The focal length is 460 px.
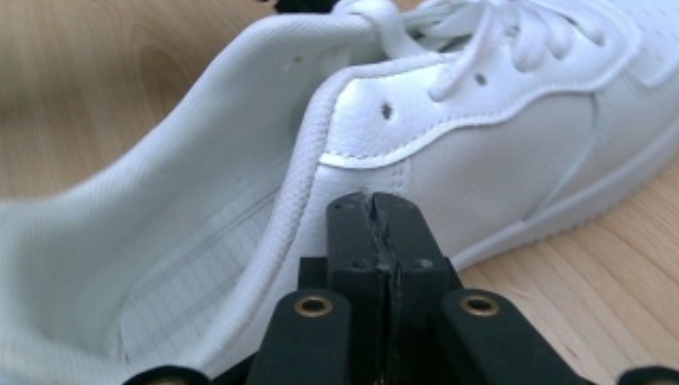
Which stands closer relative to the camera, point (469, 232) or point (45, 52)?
point (469, 232)

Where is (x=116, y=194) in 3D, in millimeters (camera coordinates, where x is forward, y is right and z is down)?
(122, -60, 1)

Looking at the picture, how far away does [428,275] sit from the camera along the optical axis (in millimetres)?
77

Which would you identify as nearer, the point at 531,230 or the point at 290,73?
the point at 290,73

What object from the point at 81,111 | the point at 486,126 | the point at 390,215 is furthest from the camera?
the point at 81,111

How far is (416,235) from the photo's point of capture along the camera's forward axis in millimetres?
88

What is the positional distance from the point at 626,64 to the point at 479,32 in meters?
0.048

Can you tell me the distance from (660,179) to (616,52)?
0.076m

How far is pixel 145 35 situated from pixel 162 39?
0.051 feet

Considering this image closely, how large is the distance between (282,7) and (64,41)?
22.2 centimetres

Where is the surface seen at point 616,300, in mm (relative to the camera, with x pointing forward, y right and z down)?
(163, 98, 39)

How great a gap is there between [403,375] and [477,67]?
0.086m

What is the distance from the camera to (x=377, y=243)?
0.088 metres

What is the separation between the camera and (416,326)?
7.8 centimetres

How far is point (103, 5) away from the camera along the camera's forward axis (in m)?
0.334

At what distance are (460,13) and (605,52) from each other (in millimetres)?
43

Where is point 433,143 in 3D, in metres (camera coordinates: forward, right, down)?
(0.124, 0.025, -0.013)

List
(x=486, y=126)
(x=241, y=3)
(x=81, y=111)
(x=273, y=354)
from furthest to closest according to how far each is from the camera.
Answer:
(x=241, y=3) → (x=81, y=111) → (x=486, y=126) → (x=273, y=354)

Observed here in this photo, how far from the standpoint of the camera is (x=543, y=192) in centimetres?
14.7

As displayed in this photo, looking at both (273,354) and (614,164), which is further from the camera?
(614,164)

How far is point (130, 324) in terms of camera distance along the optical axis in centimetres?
15.0

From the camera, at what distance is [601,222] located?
18.1 cm

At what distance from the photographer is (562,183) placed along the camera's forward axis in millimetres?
147
